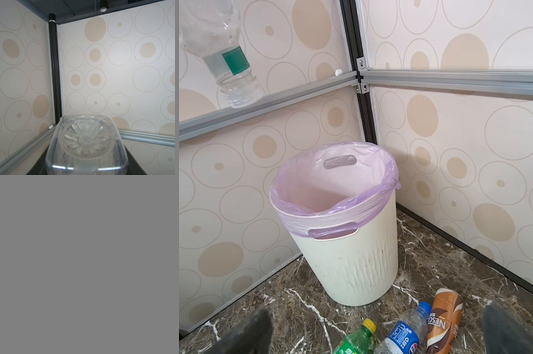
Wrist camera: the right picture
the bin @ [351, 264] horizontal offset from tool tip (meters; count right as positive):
-0.046
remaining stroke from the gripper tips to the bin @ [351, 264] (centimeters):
27.4
